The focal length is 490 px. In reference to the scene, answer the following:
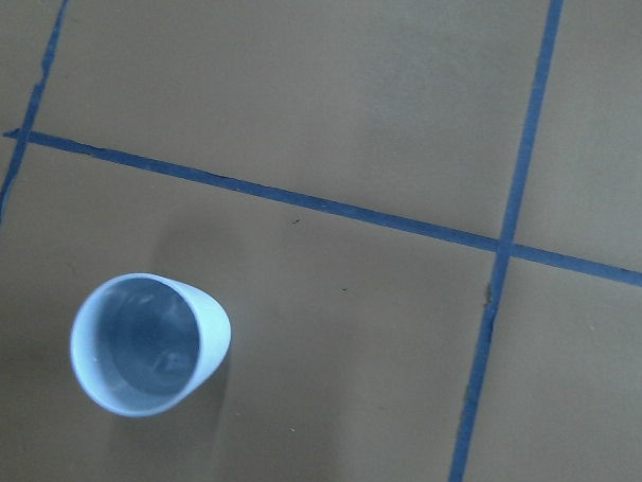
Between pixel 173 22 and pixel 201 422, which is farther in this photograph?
pixel 173 22

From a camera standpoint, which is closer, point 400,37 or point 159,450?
point 159,450

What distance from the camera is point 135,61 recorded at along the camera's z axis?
0.412 metres

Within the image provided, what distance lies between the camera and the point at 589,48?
0.384 m

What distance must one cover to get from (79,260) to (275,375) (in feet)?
0.600

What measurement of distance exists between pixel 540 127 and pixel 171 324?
0.320 metres

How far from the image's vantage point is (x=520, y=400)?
1.167 feet

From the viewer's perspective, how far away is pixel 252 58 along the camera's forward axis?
404mm

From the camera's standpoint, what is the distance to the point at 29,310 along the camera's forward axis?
39.2cm

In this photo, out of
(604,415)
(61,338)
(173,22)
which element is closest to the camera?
(604,415)

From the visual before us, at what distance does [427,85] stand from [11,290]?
1.223 ft

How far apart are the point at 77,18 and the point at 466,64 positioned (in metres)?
0.329

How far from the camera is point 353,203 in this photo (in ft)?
1.256

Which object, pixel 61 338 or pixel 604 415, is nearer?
pixel 604 415

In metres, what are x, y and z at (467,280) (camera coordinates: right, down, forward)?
(0.111, 0.030, 0.369)

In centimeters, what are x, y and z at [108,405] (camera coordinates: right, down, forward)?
(-12.0, 9.2, 27.6)

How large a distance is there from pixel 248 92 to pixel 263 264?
141 mm

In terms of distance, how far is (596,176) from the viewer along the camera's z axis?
14.61 inches

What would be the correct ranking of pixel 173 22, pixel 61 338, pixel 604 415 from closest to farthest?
pixel 604 415 → pixel 61 338 → pixel 173 22

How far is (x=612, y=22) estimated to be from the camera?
38.5 centimetres

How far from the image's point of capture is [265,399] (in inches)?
14.56

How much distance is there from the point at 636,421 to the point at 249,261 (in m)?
0.306

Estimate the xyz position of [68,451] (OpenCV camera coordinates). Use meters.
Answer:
(-0.195, 0.163, 0.377)
